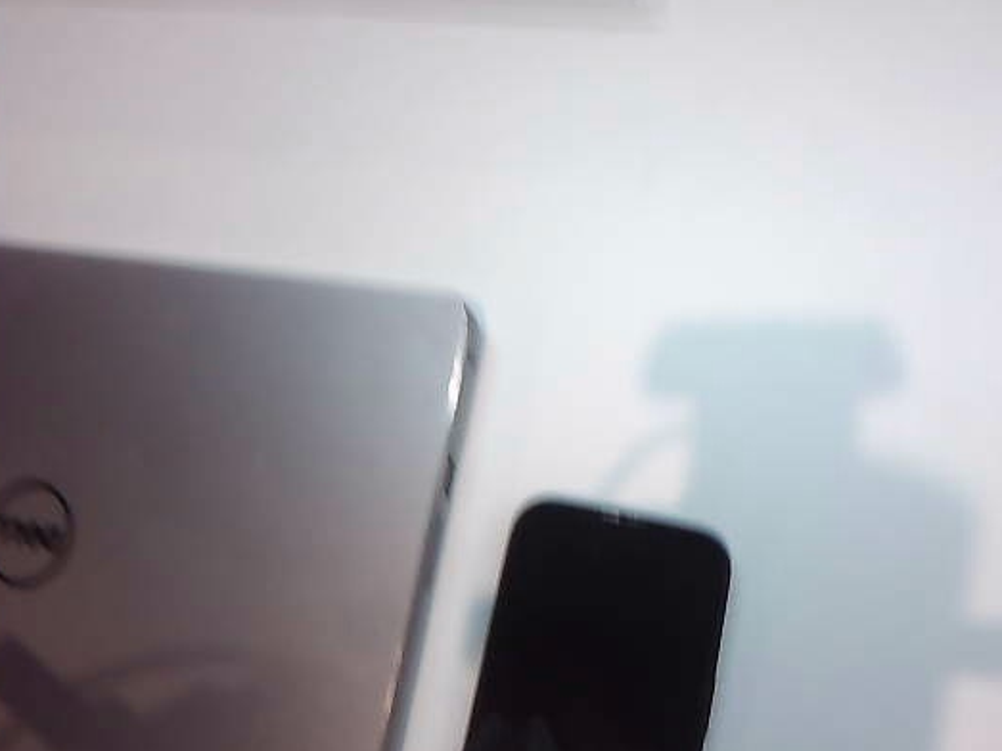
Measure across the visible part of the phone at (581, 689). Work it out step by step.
Physical size ~ 7.9 cm
Edges: (482, 671), (709, 714)
Size in the image = sqrt((709 - 482)**2 + (714 - 671)**2) = 231 px
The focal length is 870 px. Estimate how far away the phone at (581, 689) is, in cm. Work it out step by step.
Depth = focal length * physical size / size in the image = 870 * 7.9 / 231 = 29.8 cm
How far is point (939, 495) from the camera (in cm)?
29.8
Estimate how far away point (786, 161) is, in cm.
32.6
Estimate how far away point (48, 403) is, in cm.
35.2
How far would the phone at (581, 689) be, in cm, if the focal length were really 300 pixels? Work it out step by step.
Depth = focal length * physical size / size in the image = 300 * 7.9 / 231 = 10.3 cm
